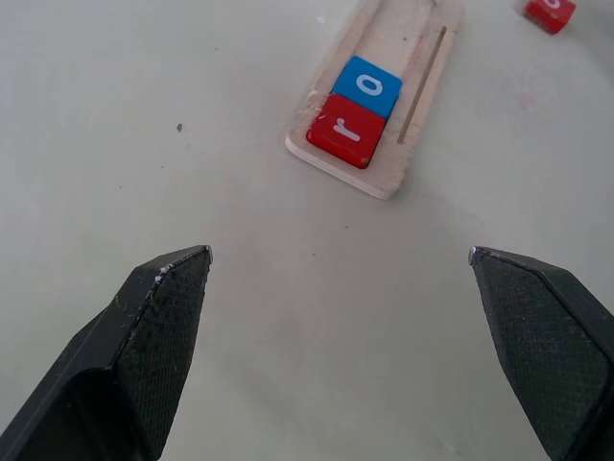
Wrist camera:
Q1. Is the surface at column 407, row 145 further back in the scene than the surface at column 534, row 417? Reply YES or NO.
A1. YES

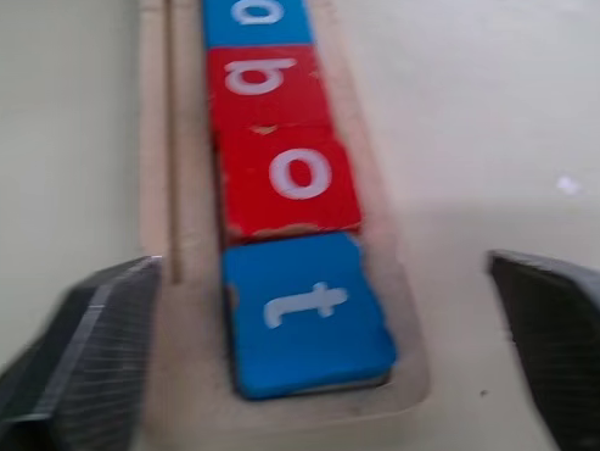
Q2. Is the surface at column 236, row 313 further back in the scene than the surface at column 392, row 55? Reply YES or NO.
A2. NO

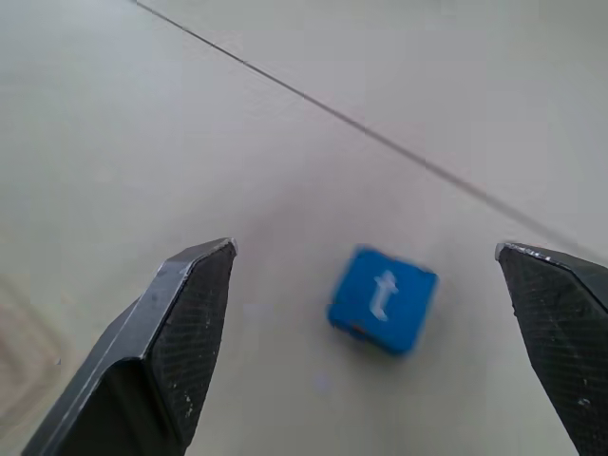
Q3. Is the surface at column 538, row 271 further back in the scene than the surface at column 71, row 322? Reply YES or NO.
A3. NO

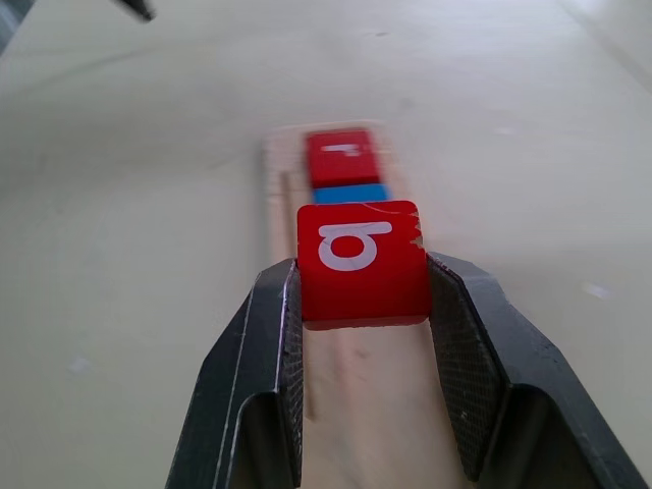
Q4. Is the surface at column 432, row 279 further back in the scene than the surface at column 338, row 178? Reply YES or NO.
A4. NO

